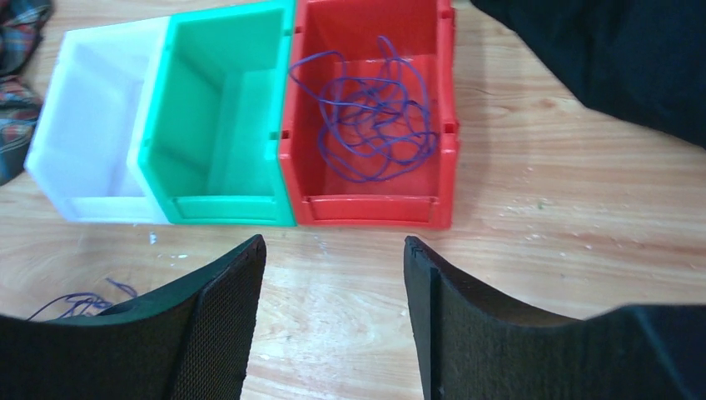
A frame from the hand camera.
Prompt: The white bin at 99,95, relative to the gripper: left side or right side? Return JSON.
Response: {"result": "left"}

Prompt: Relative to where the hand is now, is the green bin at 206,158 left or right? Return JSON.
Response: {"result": "left"}

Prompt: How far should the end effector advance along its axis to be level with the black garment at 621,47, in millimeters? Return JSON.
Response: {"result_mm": 154}

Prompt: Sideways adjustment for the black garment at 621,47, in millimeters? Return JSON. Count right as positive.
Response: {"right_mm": 191}

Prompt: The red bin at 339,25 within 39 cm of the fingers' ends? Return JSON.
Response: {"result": true}

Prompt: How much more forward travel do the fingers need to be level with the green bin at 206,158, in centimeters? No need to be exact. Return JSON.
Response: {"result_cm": 17}

